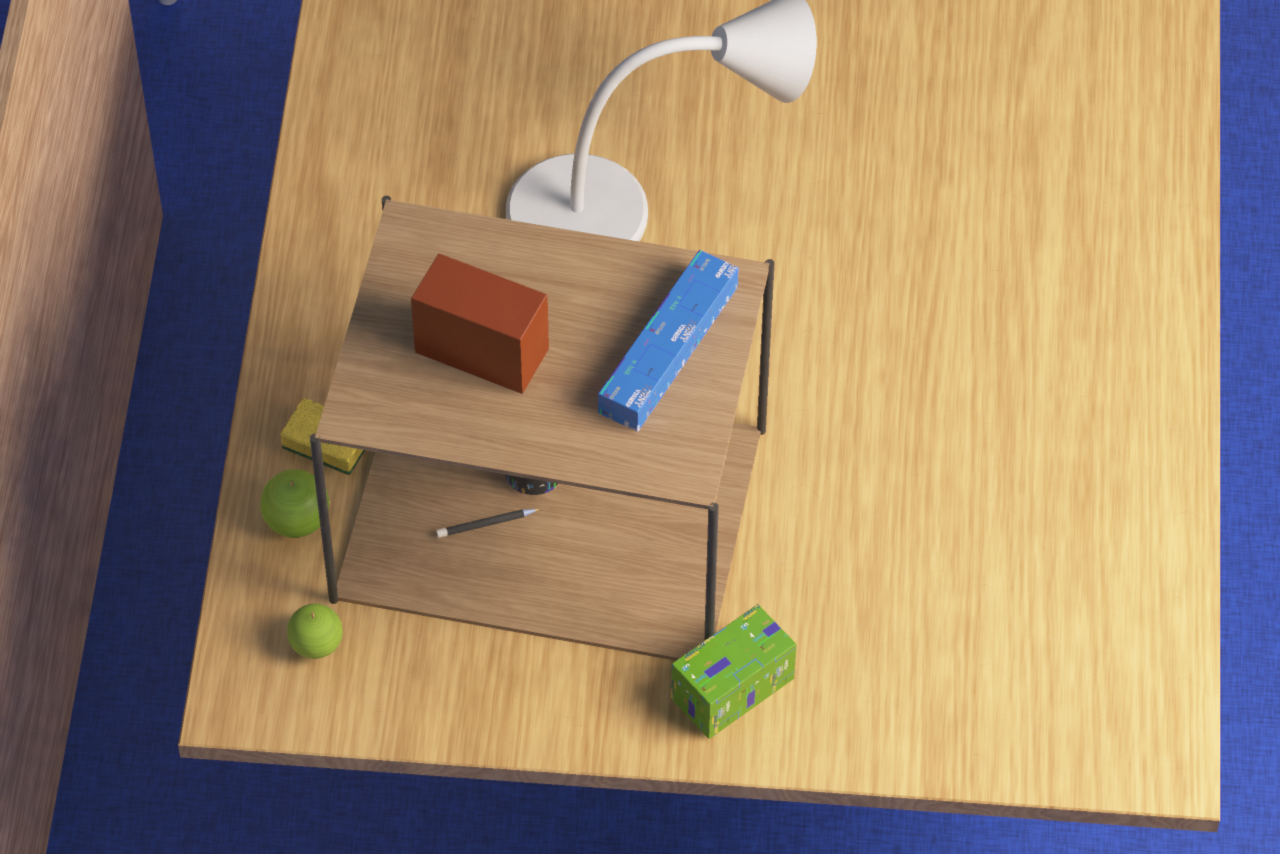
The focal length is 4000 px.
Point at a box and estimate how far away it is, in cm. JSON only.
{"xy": [668, 340], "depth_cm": 414.0}
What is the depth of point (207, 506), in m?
5.243
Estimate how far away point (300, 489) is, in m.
4.380
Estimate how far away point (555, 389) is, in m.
4.150
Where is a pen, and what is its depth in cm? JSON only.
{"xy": [483, 522], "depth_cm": 442.0}
